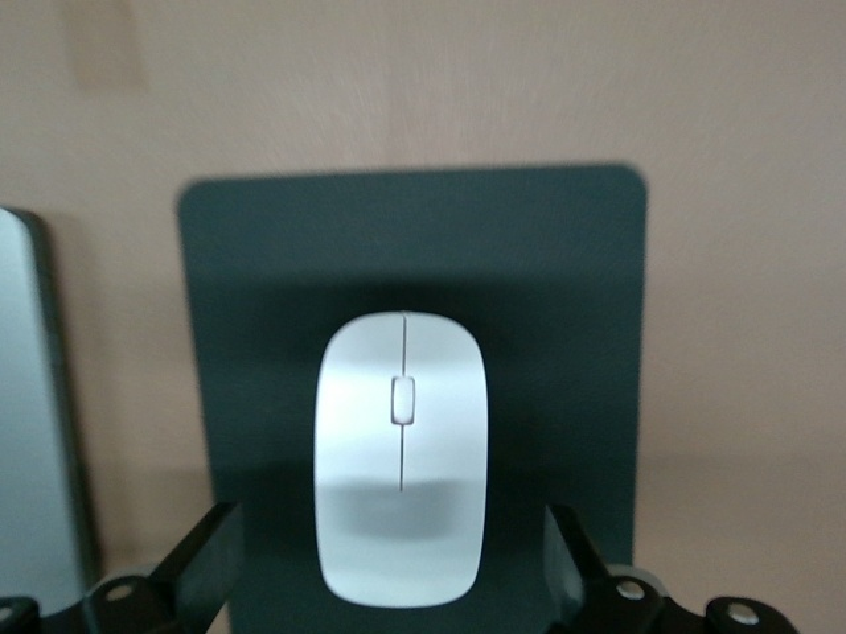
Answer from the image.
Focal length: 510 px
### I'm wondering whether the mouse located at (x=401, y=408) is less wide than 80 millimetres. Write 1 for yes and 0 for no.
1

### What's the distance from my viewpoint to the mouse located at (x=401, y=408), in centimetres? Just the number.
16.9

